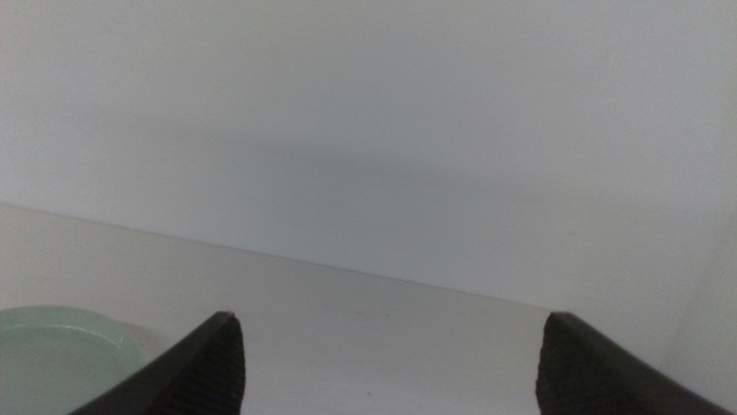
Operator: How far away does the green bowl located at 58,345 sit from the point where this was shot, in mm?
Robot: Maybe 474 mm.
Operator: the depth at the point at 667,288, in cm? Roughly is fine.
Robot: The point at 667,288 sits about 65 cm away.
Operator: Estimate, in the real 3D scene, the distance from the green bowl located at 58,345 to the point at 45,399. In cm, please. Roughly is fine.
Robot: I'd say 6 cm.
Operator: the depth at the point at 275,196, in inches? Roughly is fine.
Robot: Maybe 27 in.
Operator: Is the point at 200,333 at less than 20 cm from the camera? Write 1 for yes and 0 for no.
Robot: 1
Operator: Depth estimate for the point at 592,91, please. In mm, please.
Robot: I'd say 577 mm.
